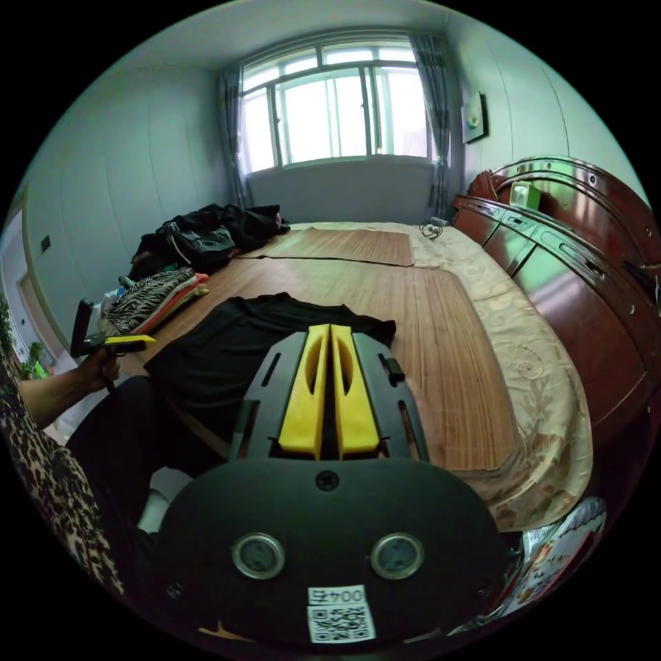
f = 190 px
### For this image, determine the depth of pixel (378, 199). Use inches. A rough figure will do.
That's 81in.

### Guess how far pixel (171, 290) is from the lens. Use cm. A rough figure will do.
It's roughly 63cm from the lens.

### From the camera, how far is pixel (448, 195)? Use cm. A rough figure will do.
Depth: 174cm.

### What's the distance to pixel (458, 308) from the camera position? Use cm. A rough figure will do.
Roughly 58cm.

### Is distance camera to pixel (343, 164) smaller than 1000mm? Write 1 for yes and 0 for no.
0

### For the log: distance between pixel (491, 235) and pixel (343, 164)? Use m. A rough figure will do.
They're about 2.10m apart.

